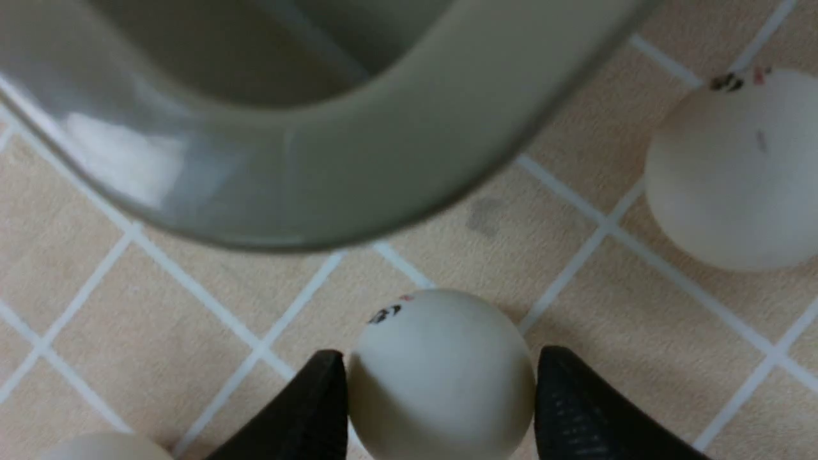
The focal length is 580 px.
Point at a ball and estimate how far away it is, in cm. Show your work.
Position in the image: (441, 371)
Endpoints: (349, 374), (533, 374)
Size in the image = 533 − 349 = 184 px
True size ≈ 3.6 cm
Depth = focal length × true size ÷ size in the image = 580 × 3.6 ÷ 184 = 11.3 cm
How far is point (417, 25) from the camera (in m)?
0.150
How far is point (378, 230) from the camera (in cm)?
5.7
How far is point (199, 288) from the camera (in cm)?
15.5
